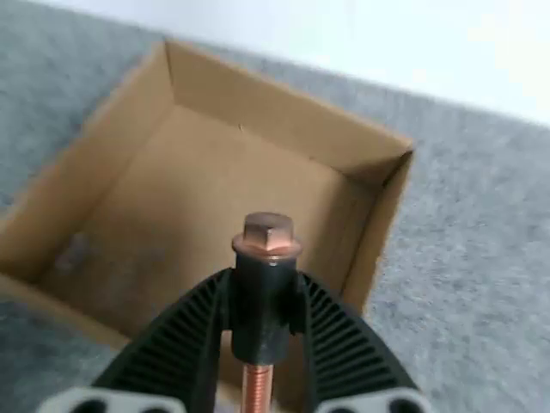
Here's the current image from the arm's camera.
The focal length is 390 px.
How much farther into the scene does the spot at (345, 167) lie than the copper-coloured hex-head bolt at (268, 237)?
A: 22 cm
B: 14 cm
B
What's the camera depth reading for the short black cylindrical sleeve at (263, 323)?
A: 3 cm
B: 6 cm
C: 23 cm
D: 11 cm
D
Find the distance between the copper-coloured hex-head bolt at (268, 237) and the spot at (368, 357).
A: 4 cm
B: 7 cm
A
